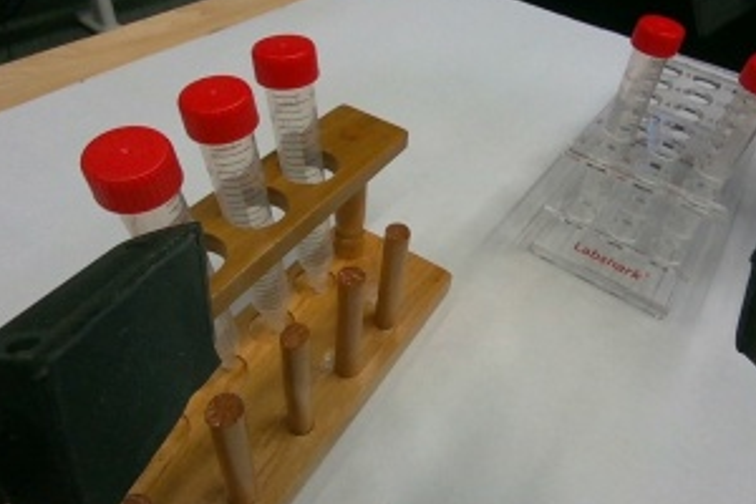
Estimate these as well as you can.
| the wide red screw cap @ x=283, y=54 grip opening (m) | 0.020 |
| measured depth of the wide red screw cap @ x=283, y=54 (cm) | 17.3 |
